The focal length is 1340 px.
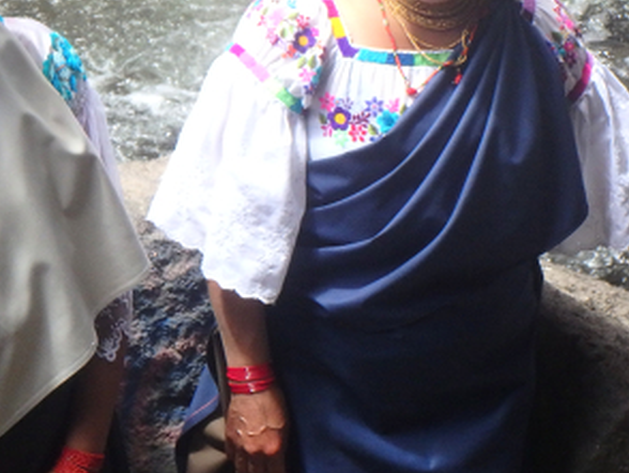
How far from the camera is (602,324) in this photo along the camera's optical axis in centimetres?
242

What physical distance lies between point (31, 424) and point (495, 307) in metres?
0.69

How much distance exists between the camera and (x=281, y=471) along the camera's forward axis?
2.02 metres

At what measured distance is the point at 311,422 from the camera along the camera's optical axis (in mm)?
2039

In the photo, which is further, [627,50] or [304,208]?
[627,50]

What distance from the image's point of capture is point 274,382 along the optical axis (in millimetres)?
2023

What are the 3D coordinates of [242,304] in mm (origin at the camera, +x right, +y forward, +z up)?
(-104, 1960, -99)

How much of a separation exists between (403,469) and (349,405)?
0.12m

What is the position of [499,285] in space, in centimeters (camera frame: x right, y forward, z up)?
(28, 200, -7)

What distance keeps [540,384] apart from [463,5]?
0.77 meters

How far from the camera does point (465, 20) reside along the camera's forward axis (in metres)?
1.96

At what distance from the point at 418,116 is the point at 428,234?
0.17 m

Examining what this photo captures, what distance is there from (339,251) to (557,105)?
402 mm

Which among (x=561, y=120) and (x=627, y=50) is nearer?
(x=561, y=120)

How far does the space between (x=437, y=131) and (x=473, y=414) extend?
1.50ft

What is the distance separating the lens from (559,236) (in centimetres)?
200

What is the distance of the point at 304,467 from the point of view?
205cm

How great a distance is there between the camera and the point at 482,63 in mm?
1914

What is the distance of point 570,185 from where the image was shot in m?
1.99

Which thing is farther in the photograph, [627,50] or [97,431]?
[627,50]

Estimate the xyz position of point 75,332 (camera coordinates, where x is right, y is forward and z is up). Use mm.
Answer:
(-321, 1827, -129)
